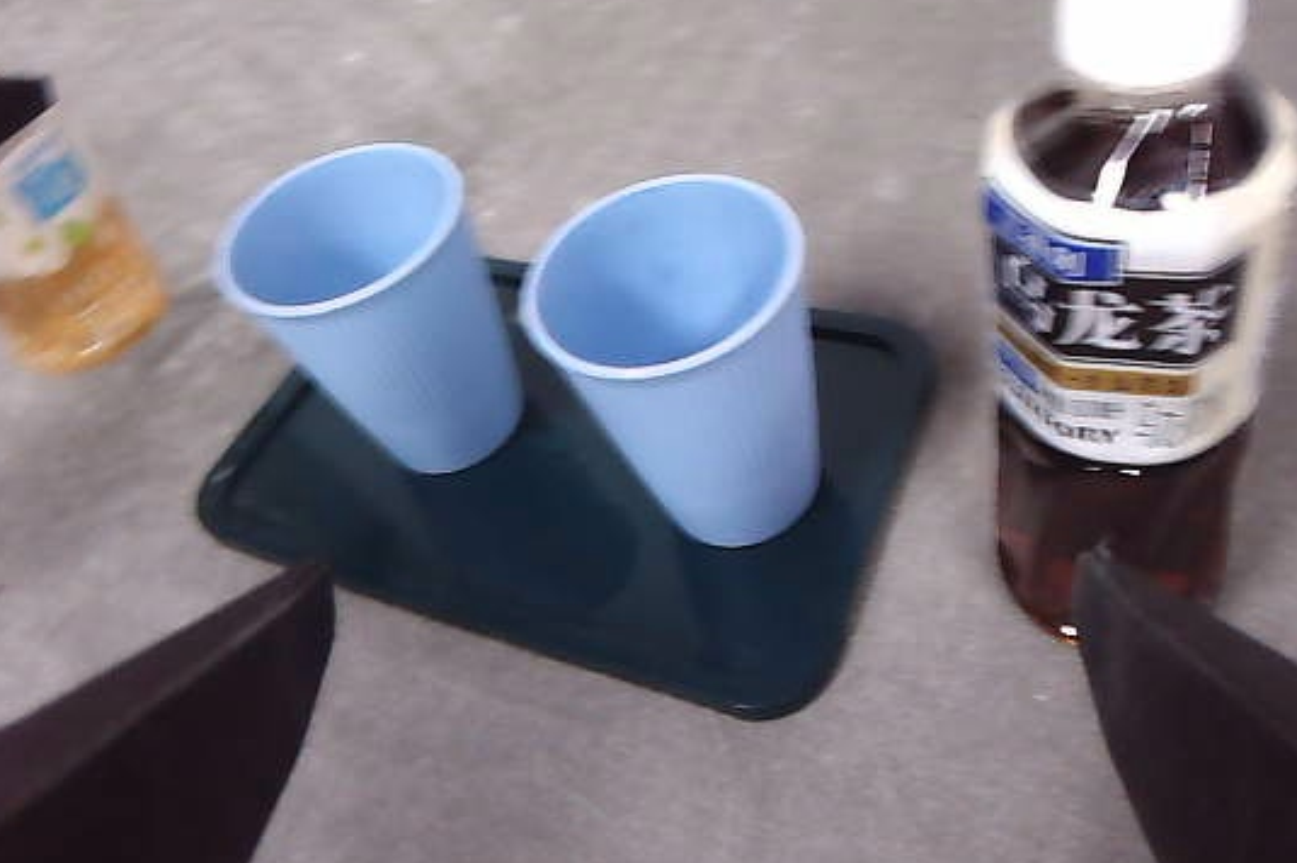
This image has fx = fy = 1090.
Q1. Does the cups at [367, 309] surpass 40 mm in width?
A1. yes

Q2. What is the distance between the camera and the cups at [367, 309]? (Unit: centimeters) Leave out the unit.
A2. 34.2

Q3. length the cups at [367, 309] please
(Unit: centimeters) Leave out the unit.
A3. 12.1

